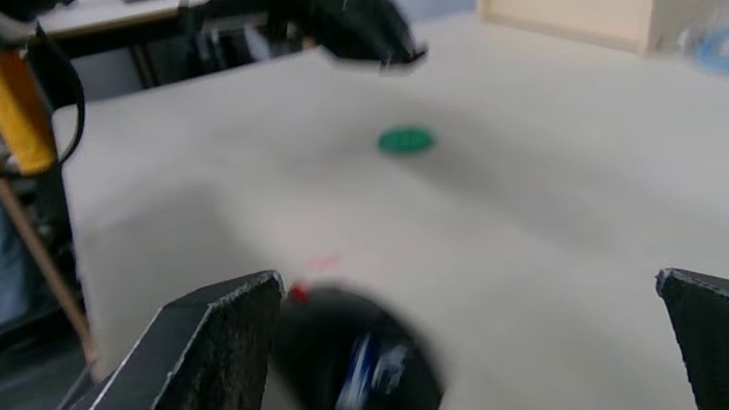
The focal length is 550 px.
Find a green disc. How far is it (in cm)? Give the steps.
Position in the image: (406, 140)
Edge pixels: (377, 140), (435, 140)
Size in the image = 435 − 377 = 58 px
Real size ≈ 5.0 cm
Depth = focal length × real size / size in the image = 550 × 5.0 / 58 = 47.4 cm
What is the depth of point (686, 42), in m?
0.582
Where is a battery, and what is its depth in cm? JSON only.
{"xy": [370, 374], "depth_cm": 23.1}
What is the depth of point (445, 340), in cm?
27.1
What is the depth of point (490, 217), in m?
0.357
